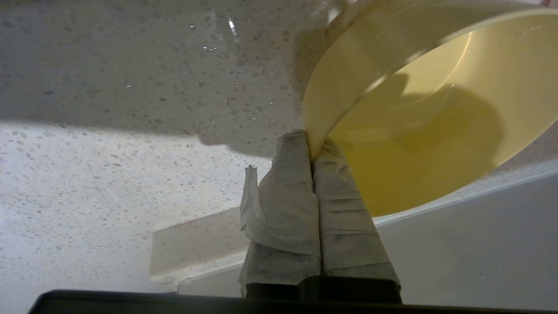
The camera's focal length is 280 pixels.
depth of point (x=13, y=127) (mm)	148
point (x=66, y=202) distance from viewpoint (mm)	197
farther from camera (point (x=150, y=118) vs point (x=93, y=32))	point (x=150, y=118)
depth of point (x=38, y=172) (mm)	173
